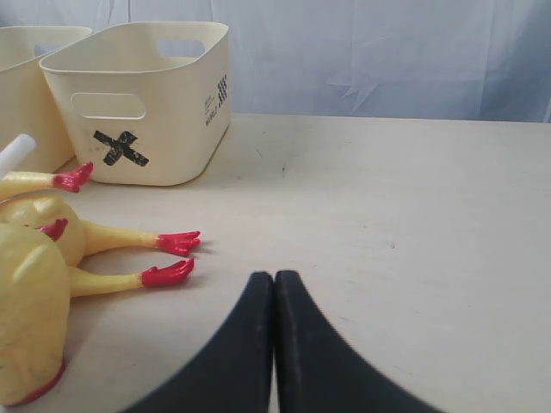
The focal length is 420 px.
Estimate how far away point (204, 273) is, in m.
0.387
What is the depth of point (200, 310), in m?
0.350
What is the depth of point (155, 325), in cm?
33.9
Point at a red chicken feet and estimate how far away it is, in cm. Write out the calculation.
Pixel: (70, 181)
Opposite edges: (55, 187), (89, 175)
Size in pixels = √((89 - 55)² + (187 - 175)²) = 36 px
Physical size ≈ 3.0 cm
Distance = focal length × physical size / size in pixels = 420 × 3.0 / 36 = 35.0 cm
